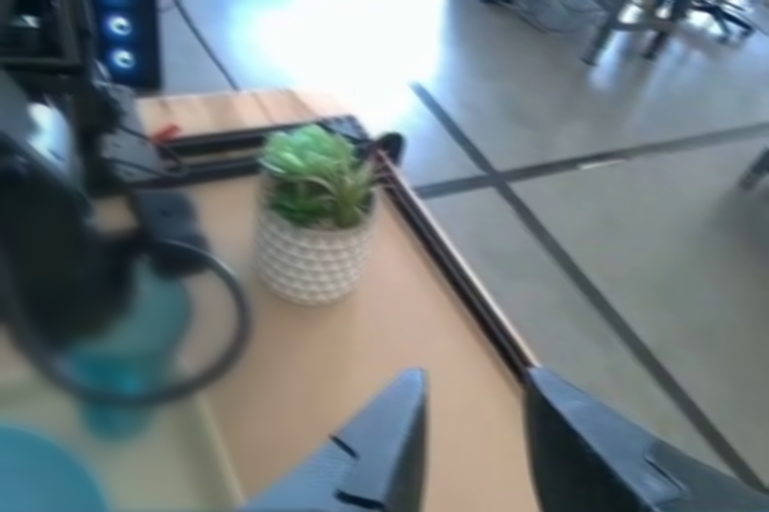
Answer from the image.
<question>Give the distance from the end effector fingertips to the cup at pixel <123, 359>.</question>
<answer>381 mm.</answer>
